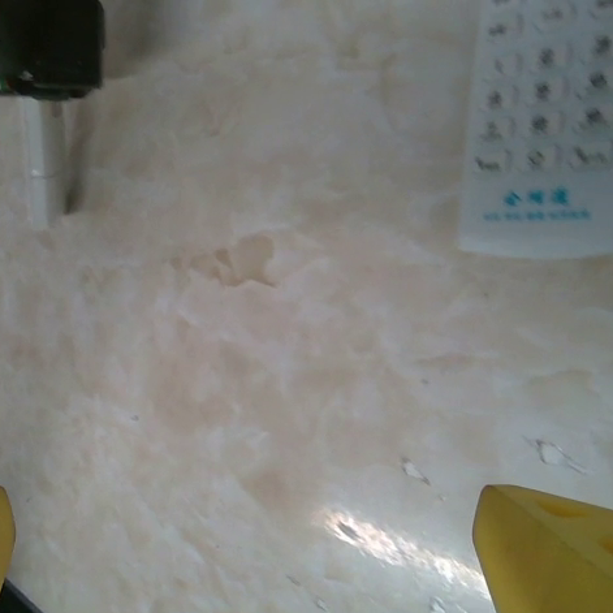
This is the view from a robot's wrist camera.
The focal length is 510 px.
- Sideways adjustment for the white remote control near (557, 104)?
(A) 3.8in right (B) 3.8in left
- (A)
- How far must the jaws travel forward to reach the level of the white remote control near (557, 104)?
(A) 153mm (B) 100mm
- (B)
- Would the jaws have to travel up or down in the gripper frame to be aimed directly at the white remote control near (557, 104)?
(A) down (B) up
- (B)
